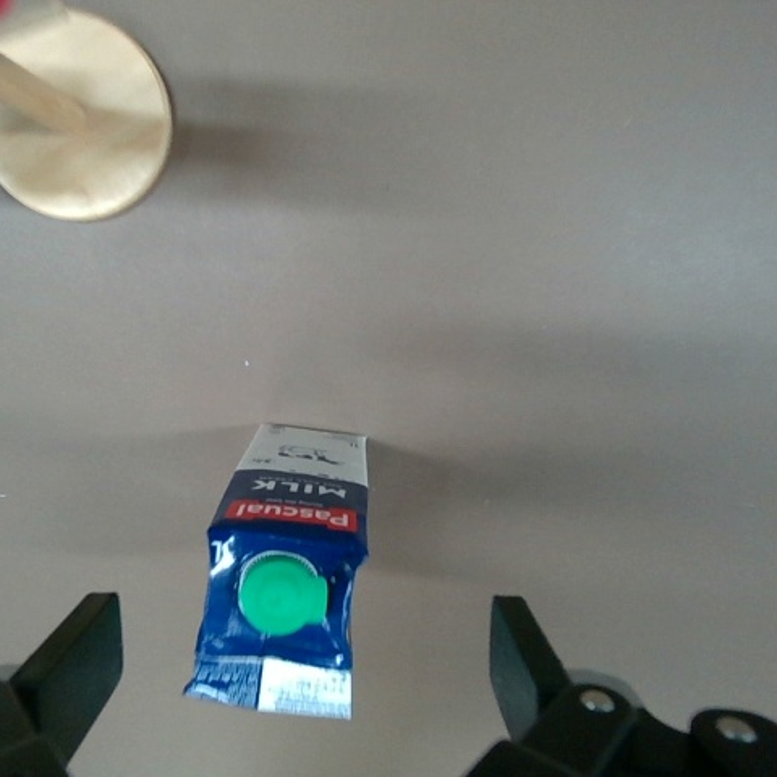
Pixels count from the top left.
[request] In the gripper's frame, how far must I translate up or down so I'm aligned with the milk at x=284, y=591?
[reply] down: 0.025 meters
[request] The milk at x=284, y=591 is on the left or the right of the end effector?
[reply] left
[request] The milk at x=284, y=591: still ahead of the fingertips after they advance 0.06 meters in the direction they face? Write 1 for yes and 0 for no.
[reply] 1
